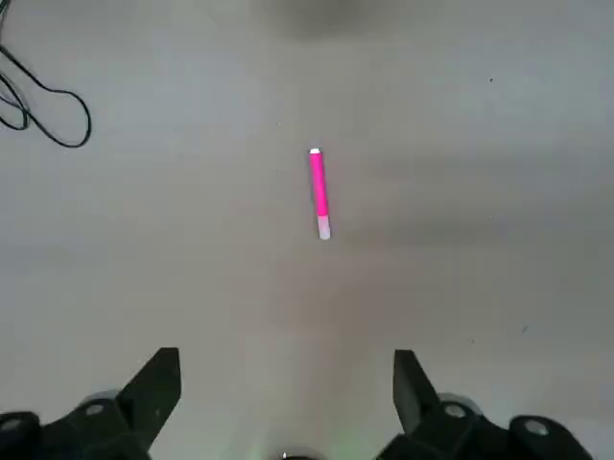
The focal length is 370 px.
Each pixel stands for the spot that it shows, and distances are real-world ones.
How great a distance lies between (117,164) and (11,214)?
0.187 m

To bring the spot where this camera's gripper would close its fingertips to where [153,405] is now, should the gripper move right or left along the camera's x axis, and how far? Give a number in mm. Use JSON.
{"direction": "left", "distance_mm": 41}

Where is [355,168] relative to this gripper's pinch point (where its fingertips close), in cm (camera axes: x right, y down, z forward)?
(7.6, -14.8, 38.1)

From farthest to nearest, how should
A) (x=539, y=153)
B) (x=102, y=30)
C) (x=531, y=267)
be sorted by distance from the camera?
(x=531, y=267), (x=539, y=153), (x=102, y=30)

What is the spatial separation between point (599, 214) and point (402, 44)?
389mm

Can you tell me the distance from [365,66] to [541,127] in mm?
266

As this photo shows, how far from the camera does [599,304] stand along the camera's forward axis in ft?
1.953

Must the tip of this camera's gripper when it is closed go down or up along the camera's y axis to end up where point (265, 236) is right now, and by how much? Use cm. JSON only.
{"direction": "up", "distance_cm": 4.9}

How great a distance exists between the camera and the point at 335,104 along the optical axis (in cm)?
51.5

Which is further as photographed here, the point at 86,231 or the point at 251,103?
the point at 86,231

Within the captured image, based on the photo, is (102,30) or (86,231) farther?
(86,231)

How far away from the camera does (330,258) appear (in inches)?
22.60

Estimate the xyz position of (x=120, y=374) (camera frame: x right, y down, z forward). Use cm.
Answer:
(-32.2, 23.8, 63.2)

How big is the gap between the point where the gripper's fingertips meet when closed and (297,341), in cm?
47.4

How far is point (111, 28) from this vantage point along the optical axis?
1.606 ft

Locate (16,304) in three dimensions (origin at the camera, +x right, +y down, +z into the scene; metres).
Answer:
(-0.472, 0.112, 0.597)

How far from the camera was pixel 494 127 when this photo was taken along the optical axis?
1.714 ft

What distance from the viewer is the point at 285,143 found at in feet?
1.735

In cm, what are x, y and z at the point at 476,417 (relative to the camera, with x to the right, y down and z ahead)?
(4.3, 4.7, 9.5)

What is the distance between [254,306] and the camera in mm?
596

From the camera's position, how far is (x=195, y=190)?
547mm

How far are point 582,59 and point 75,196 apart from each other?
74.2 cm

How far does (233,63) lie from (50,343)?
541mm

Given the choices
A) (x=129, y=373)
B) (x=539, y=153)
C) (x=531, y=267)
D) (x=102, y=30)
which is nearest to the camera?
(x=102, y=30)

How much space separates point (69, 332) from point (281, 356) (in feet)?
1.158

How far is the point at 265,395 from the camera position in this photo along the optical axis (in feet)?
2.106

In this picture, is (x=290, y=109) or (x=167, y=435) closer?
(x=290, y=109)
